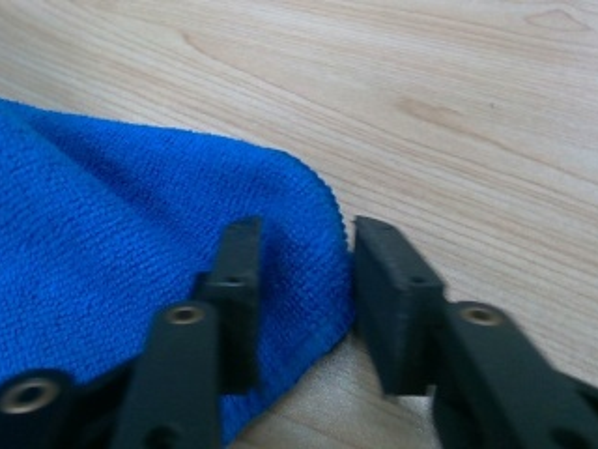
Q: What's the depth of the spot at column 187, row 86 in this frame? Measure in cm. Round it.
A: 15 centimetres
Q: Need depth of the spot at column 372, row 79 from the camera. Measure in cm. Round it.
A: 15 centimetres
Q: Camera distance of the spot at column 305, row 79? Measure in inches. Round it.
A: 6 inches
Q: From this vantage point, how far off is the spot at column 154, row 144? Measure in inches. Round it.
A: 4 inches
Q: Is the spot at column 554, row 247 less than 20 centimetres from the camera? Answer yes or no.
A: yes
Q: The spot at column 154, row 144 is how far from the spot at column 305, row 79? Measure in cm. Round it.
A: 6 centimetres
